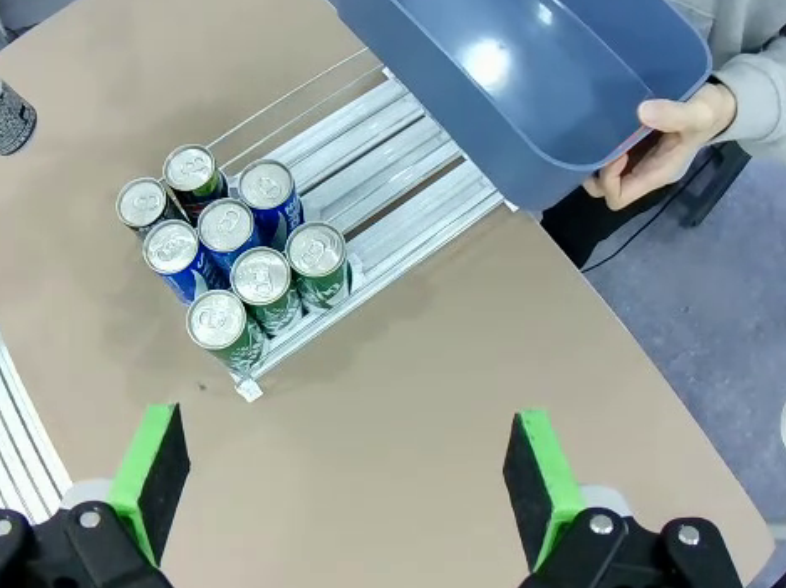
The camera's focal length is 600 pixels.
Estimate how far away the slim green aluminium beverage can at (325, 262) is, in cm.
51.6
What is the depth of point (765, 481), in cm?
133.6
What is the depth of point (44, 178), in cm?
72.4
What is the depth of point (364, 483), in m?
0.58
